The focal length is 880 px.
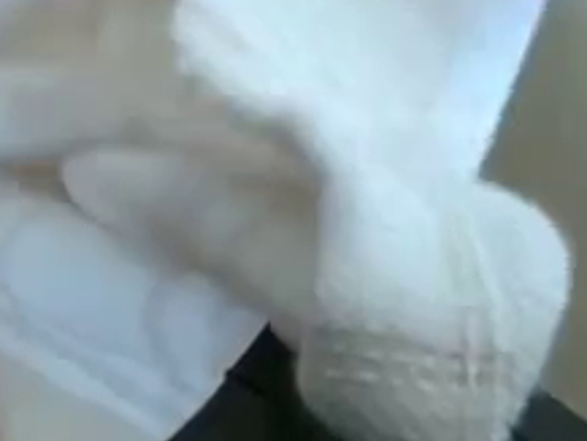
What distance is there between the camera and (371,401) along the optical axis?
7.1 cm

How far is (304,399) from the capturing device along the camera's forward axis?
72mm

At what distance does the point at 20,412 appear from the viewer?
340mm

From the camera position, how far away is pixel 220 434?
0.07 meters

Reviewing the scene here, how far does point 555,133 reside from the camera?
1.506 ft

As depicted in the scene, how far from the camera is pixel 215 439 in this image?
66mm
